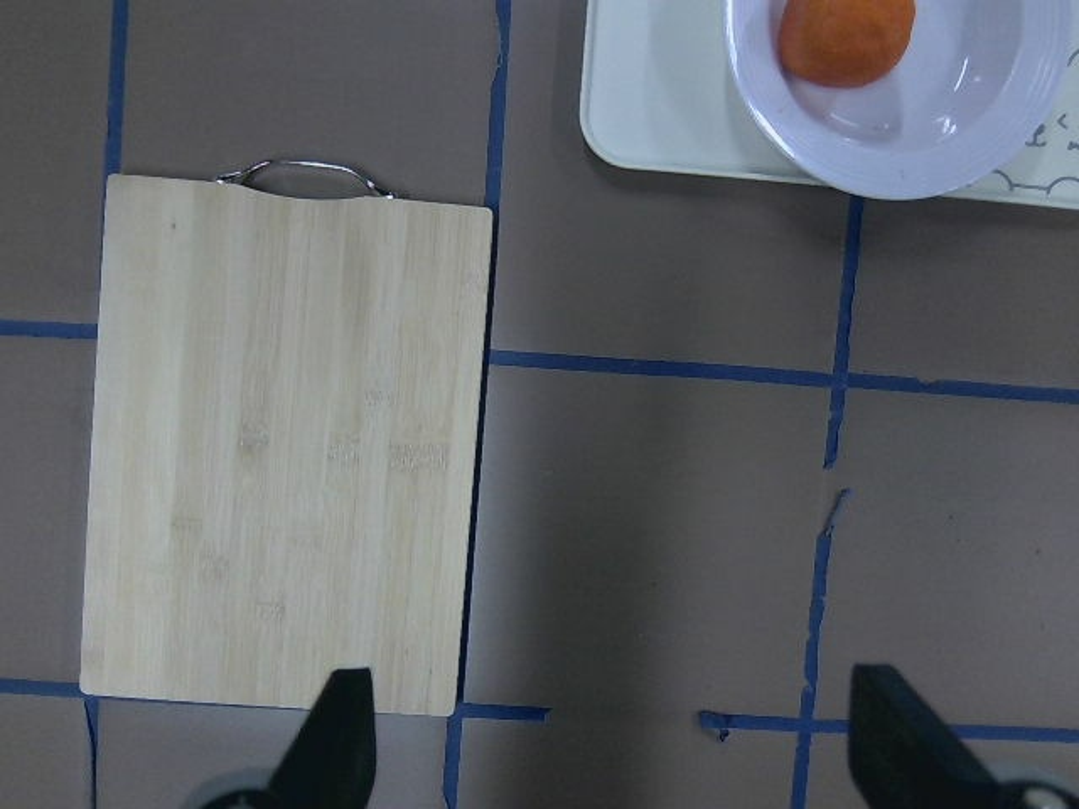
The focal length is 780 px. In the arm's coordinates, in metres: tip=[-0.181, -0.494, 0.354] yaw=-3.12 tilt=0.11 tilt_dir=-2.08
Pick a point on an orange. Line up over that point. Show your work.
Orange: pixel (837, 42)
Where the gripper would land: (537, 486)
Gap right in the picture ≈ 0.178 m
Gap up in the picture ≈ 0.261 m
Picture right, in the arm's axes = (cos(yaw), sin(yaw)) = (cos(-3.12), sin(-3.12)) = (-1.000, -0.022)
Picture up, in the arm's axes = (-sin(yaw), cos(yaw)) = (0.022, -1.000)
Move = gap right · picture right + gap up · picture up = 0.178 · (-1.000, -0.022) + 0.261 · (0.022, -1.000) = (-0.172, -0.265) m
New position = tip + move = (-0.181, -0.494) + (-0.172, -0.265) = (-0.353, -0.759) m
Distance to move = √((-0.172)² + (-0.265)²) = 0.316 m
Lined up to begin with (within 0.02 m)? 0.316 ≥ 0.02, so no
